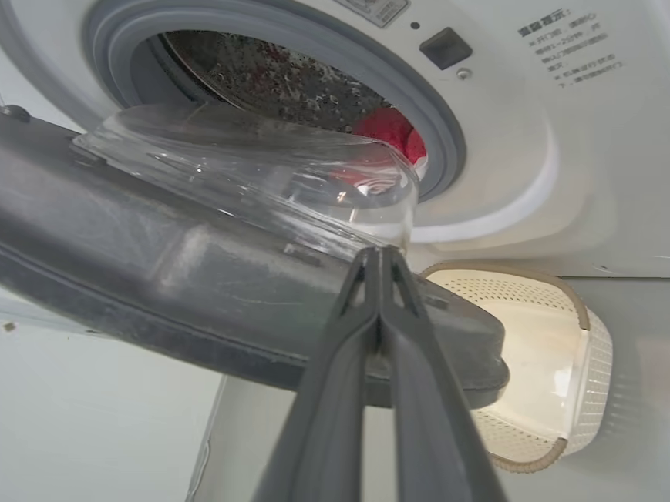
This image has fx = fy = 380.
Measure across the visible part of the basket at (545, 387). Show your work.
Physical size ~ 24.7 cm
Opposite edges: (501, 266), (569, 453)
Size in pixels = sqrt((569 - 501)**2 + (453 - 266)**2) = 199 px
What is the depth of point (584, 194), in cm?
29.8
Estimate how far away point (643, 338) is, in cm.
49.1
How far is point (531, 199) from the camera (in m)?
0.349
